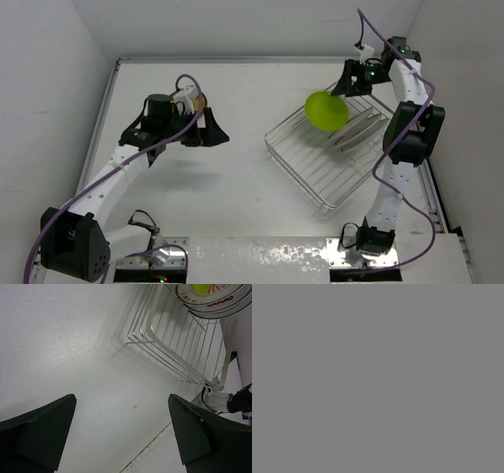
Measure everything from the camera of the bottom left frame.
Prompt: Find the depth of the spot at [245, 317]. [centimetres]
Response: I'd say 62.6 cm.

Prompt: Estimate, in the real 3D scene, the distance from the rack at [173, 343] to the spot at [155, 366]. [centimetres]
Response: Approximately 10.5 cm.

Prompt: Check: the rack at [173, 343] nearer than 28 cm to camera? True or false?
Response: false

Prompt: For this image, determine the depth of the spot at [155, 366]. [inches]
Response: Around 16.5 in.

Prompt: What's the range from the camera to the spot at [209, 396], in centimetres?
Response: It's roughly 53.4 cm from the lens.

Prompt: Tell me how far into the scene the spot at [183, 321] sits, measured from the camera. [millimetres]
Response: 486 mm or so.

